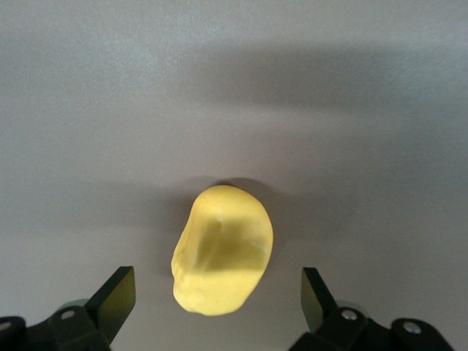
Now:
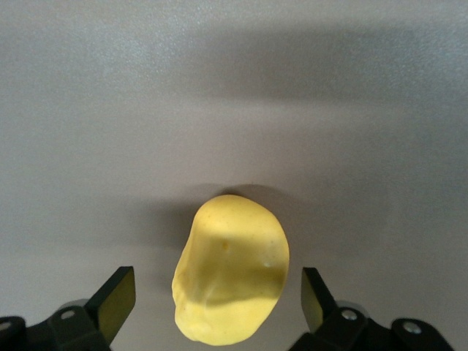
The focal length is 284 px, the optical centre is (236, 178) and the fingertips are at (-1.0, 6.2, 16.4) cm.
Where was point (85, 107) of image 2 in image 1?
[102, 106]
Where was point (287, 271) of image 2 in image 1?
[270, 249]
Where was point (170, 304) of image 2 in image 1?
[168, 285]
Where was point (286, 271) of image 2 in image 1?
[270, 249]
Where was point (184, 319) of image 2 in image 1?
[182, 290]
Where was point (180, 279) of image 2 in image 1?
[180, 256]
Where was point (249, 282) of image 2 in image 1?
[239, 257]
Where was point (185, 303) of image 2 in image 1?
[183, 276]
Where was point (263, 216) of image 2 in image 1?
[252, 203]
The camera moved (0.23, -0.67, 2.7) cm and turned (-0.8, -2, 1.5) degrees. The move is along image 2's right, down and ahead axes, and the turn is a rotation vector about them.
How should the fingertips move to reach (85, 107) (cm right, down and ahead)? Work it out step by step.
In image 1: (102, 106)
Lens distortion: small
Corrected for the turn = (102, 106) rotated by (0.8, 2, -1.5) degrees = (112, 106)
Disparity in x = 112 - 85 = 27 px
Pixels from centre = 112 - 236 = -124 px
Depth = (focal length * move right - pixels from centre * move ahead) / disparity = (284 * 0.23 - (-124) * 2.7) / 27 = (65.32 - (-334.8)) / 27 = 400.12 / 27 = 14.8 cm
Right of the camera = (x - centre x) * depth / focal length = (85 - 236) * 14.8 / 284 = -7.9 cm
Down from the camera = (y - centre y) * depth / focal length = (107 - 178) * 14.8 / 284 = -3.7 cm
From the fingertips = (right, down, depth) - fingertips = (-7.9, -3.7, 14.8) - (-1.0, 6.2, 16.4) = (-6.9, -9.9, -1.6) cm
Between the fingers? no
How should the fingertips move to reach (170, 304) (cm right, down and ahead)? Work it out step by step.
In image 1: (168, 285)
Lens distortion: small
Corrected for the turn = (168, 285) rotated by (0.8, 2, -1.5) degrees = (181, 281)
Disparity in y = 281 - 304 = -23 px
Pixels from centre = 281 - 178 = 103 px
Depth = (focal length * move down - pixels from centre * move ahead) / disparity = (284 * (-0.67) - 103 * 2.7) / (-23) = (-190.28 - 278.1) / (-23) = -468.38 / (-23) = 20.4 cm
Right of the camera = (x - centre x) * depth / focal length = (170 - 236) * 20.4 / 284 = -4.7 cm
Down from the camera = (y - centre y) * depth / focal length = (304 - 178) * 20.4 / 284 = 9.1 cm
From the fingertips = (right, down, depth) - fingertips = (-4.7, 9.1, 20.4) - (-1.0, 6.2, 16.4) = (-3.7, 2.9, 4.0) cm
Between the fingers? no
